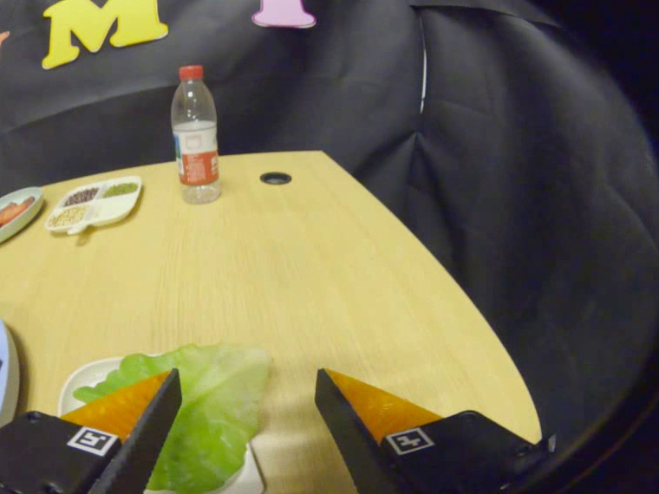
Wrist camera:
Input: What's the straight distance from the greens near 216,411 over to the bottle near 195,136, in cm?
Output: Close to 35.1 cm.
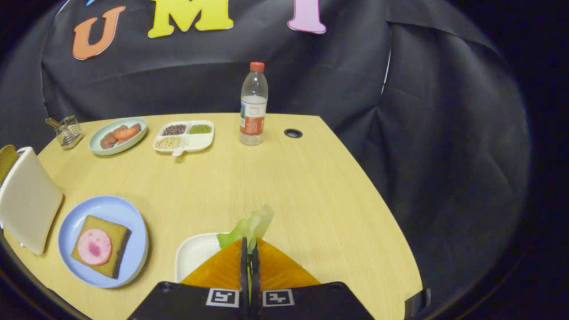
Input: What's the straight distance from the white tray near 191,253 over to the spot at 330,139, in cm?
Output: Close to 49.5 cm.
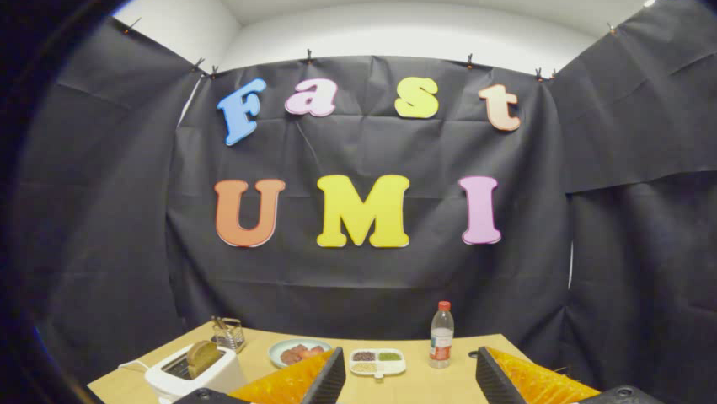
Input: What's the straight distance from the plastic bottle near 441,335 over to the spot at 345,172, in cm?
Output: Close to 75.1 cm.
